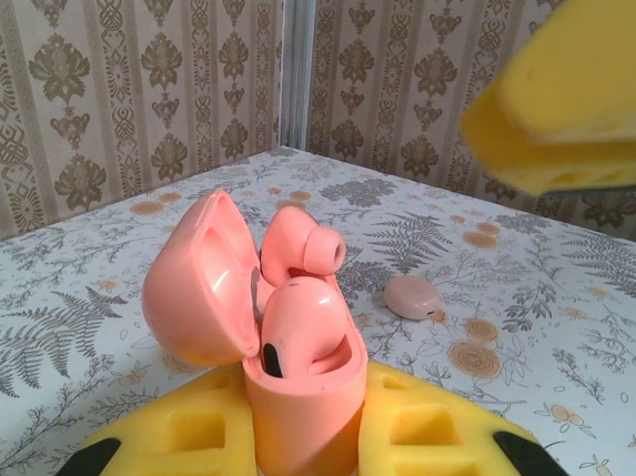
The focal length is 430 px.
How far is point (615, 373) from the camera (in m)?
0.333
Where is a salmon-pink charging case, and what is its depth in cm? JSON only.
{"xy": [209, 285], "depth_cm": 6.2}
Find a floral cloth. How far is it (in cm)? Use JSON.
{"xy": [539, 337], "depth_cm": 36.6}
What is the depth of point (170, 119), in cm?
63.1
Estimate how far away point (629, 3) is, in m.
0.068
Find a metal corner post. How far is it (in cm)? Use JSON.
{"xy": [298, 19], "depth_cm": 75.7}
